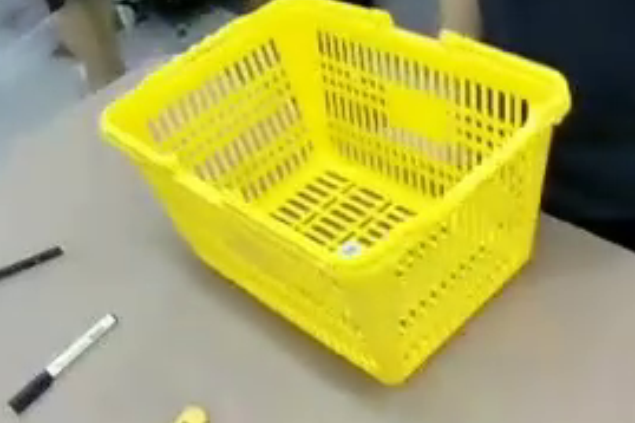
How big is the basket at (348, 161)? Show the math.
Physical span ≈ 36.4 cm
Edge pixels: (202, 46), (522, 264)
Span in pixels = sqrt((522 - 202)^2 + (264 - 46)^2) = 387 px
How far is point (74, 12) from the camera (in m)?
2.429
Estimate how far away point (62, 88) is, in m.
3.060
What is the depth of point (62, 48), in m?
3.326
